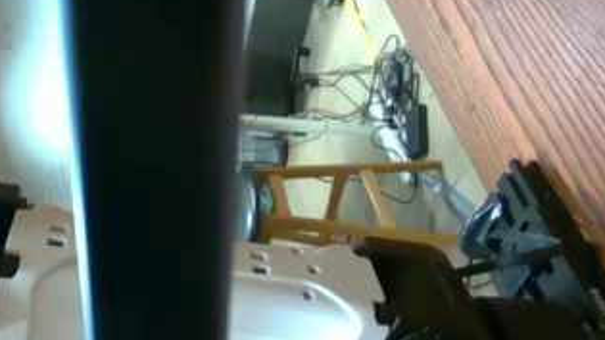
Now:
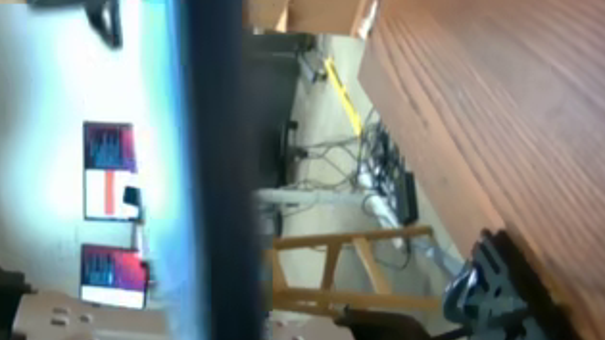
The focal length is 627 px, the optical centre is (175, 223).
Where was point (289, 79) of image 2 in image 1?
[304, 2]
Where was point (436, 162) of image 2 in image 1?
[465, 87]
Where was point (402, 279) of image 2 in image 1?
[407, 213]
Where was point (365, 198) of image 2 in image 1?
[375, 130]
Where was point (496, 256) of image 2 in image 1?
[525, 188]
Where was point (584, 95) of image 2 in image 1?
out of view
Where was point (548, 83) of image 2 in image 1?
out of view
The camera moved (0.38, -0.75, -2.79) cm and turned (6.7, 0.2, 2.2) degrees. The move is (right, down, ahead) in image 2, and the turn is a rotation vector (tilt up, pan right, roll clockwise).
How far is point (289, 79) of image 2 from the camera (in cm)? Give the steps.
Match in image 1: (304, 2)
Lens distortion: small
Without the rotation = (304, 2) rotated by (-6.7, -0.2, -2.2) degrees = (291, 77)
Parallax in x = 291 - 289 = 2 px, too small to triangulate
Depth by eye: about 369.9 cm
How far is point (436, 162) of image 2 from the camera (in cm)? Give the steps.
Match in image 1: (465, 87)
Lens distortion: small
Without the rotation = (465, 87) rotated by (-6.7, -0.2, -2.2) degrees = (453, 152)
Parallax in x = 453 - 436 = 17 px
Pixels from centre = 453 - 175 = 278 px
Depth = (focal length * move right - pixels from centre * move ahead) / parallax = (627 * 0.38 - 278 * (-2.79)) / 17 = (238.26 - (-775.62)) / 17 = 1013.88 / 17 = 59.6 cm
